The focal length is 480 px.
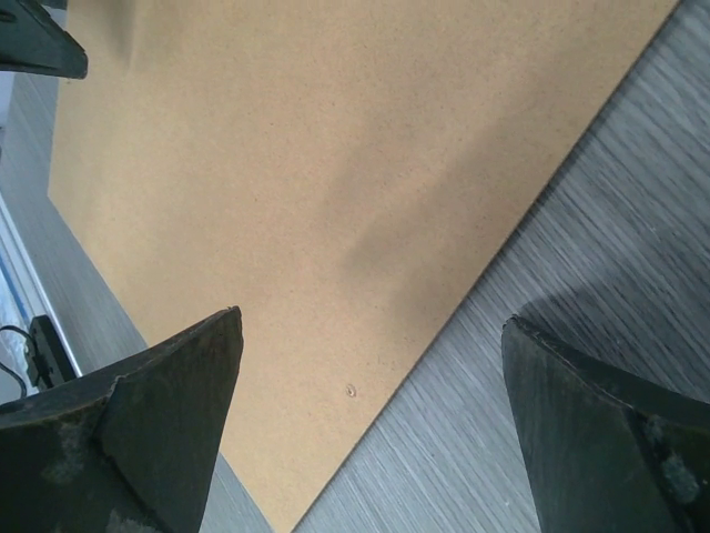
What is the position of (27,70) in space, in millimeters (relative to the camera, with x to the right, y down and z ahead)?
(-157, -94, 235)

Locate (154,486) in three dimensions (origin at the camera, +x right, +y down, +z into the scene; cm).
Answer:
(-3.9, 4.3, 9.5)

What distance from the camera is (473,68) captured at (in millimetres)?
144

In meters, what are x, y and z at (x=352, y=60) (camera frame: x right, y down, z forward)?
(-0.001, -0.074, 0.173)

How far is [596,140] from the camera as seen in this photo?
12.5 centimetres

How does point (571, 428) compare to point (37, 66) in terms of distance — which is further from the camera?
point (37, 66)

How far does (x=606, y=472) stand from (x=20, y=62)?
0.928 ft

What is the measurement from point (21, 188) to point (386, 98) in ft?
1.28

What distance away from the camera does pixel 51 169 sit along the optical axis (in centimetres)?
36.9

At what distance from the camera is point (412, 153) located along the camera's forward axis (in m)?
0.16

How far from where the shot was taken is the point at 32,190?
403mm

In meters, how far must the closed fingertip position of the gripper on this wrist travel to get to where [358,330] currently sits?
0.04

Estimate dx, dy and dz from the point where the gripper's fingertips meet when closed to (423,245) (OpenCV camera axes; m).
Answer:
(0.020, -0.025, 0.017)

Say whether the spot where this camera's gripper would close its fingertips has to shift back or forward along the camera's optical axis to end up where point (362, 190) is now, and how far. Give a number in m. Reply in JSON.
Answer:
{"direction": "forward", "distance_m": 0.031}

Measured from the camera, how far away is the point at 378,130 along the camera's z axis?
17.1 centimetres

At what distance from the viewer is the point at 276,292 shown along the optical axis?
0.730 ft

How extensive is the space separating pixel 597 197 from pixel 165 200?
0.23 m

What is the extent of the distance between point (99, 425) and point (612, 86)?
136 mm

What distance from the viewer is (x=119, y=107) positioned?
28.8 cm

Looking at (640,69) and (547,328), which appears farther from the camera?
(547,328)

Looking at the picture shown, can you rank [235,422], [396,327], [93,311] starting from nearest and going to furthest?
[396,327], [235,422], [93,311]

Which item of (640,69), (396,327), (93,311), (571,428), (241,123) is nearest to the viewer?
(571,428)

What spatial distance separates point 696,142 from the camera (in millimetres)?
111

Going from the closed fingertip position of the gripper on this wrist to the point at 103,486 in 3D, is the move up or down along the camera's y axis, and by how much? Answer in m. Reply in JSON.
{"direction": "down", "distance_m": 0.018}

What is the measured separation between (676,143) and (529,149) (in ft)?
0.12

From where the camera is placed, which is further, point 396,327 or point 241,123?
point 241,123

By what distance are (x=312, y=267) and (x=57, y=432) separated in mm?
141
